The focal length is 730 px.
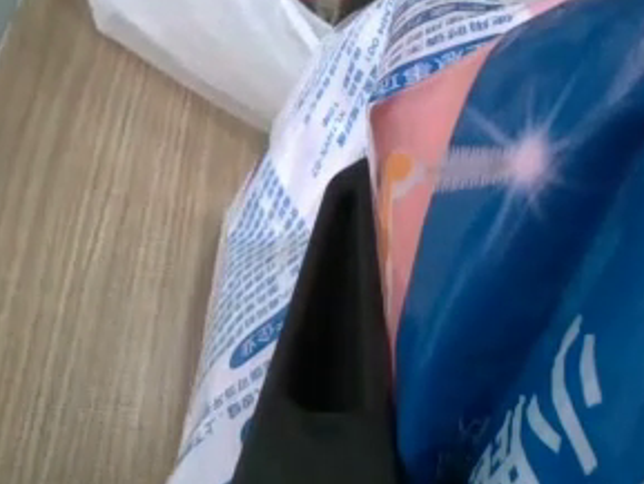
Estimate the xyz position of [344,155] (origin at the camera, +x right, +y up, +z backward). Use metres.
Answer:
(0.004, 0.015, -0.126)

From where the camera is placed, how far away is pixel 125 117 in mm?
299

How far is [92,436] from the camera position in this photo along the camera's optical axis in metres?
0.22

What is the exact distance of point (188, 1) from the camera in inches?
12.06

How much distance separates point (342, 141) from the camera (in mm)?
128

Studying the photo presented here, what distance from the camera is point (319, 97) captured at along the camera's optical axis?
0.466ft

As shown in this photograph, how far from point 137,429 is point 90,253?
6.6 cm

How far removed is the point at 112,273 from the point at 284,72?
10.8cm

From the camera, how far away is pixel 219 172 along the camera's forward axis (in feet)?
0.98

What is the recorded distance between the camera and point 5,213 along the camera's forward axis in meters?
0.26

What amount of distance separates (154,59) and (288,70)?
0.06 metres

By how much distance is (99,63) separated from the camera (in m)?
0.31

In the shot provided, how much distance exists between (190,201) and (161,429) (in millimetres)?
92

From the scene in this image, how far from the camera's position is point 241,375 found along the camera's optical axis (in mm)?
124

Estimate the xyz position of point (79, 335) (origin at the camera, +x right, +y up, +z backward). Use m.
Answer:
(-0.078, -0.030, -0.239)

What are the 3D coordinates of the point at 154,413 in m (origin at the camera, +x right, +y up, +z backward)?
(-0.052, -0.054, -0.232)
